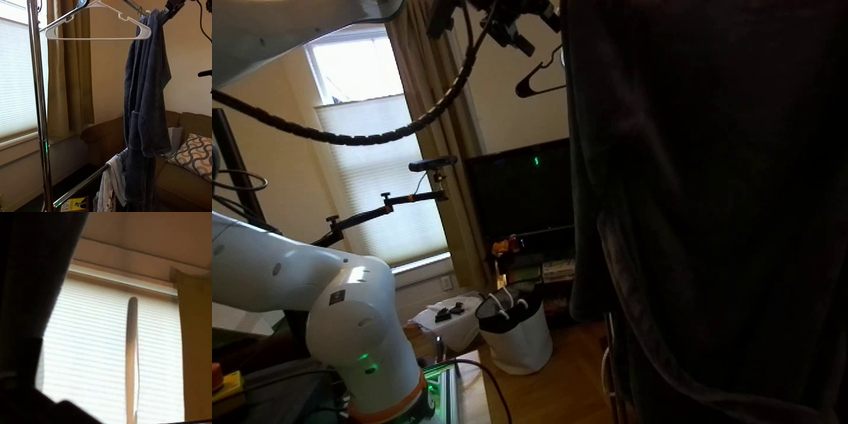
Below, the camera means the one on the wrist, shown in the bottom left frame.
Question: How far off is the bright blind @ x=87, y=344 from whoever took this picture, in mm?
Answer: It's roughly 1238 millimetres from the lens.

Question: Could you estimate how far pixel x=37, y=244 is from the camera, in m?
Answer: 0.147 metres or so.

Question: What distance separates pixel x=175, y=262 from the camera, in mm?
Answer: Roughly 1569 millimetres.

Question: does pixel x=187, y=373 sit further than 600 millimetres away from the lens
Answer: yes

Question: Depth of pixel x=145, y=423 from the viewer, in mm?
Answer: It's roughly 1206 millimetres from the lens.

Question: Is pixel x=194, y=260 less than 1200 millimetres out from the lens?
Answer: no

